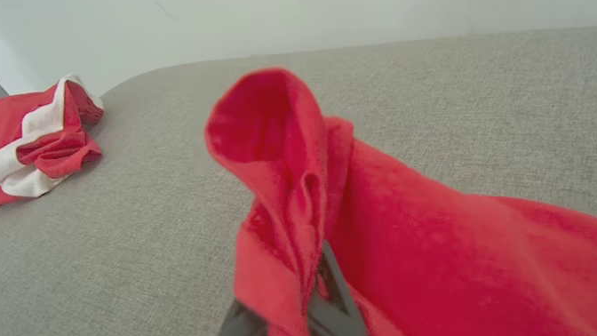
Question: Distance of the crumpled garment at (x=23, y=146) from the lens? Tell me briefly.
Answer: About 39.7 cm from the camera.

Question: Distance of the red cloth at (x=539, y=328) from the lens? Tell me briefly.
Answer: About 13.0 cm from the camera.

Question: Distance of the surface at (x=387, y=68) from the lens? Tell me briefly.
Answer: About 34.7 cm from the camera.

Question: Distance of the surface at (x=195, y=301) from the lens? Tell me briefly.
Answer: About 22.6 cm from the camera.

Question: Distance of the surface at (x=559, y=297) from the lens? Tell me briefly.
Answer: About 14.4 cm from the camera.

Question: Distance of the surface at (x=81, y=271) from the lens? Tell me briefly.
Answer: About 28.8 cm from the camera.

